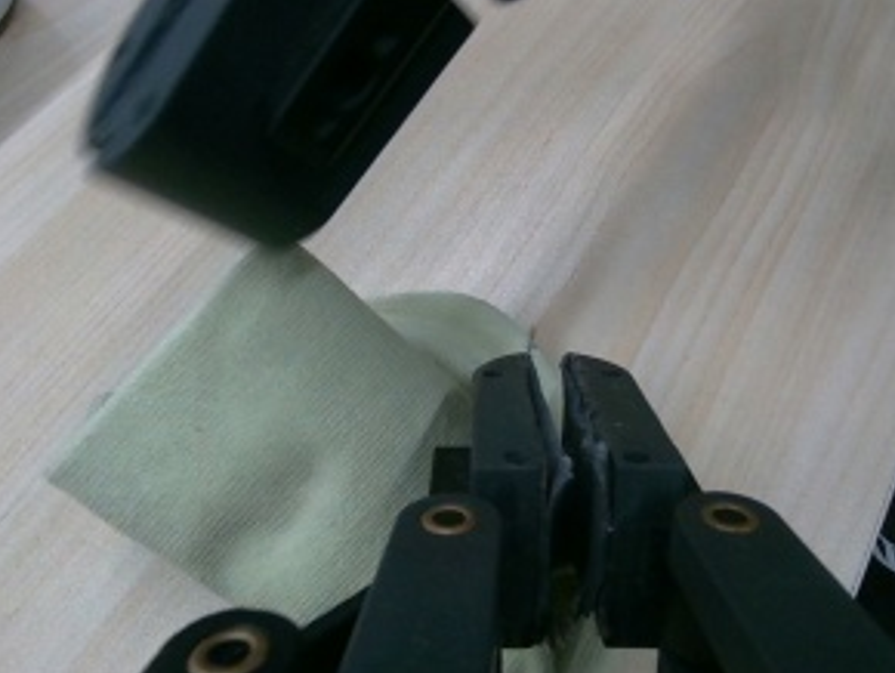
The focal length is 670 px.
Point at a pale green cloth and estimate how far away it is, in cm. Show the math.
Position in the image: (285, 443)
Endpoints: (182, 566), (367, 307)
Span in pixels = sqrt((367 - 182)^2 + (566 - 307)^2) = 318 px
Physical span: about 4.3 cm
Depth = focal length * physical span / span in pixels = 670 * 4.3 / 318 = 9.1 cm
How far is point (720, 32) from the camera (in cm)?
17.8
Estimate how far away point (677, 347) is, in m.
0.138
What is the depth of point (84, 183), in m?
0.167
